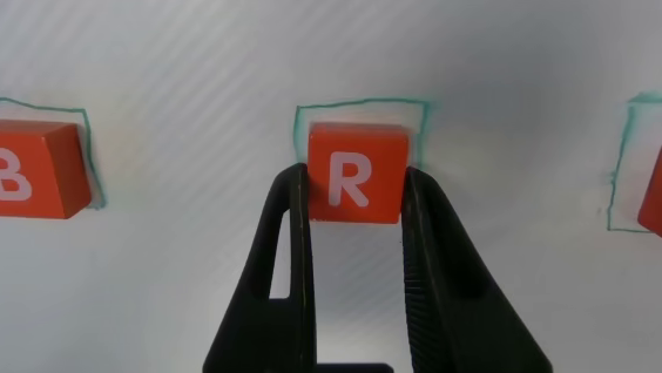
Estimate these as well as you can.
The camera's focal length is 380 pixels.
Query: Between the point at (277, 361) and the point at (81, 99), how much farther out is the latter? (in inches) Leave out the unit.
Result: 2.0
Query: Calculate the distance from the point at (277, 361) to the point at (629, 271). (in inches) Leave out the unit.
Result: 5.8
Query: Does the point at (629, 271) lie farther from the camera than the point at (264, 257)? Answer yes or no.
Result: yes
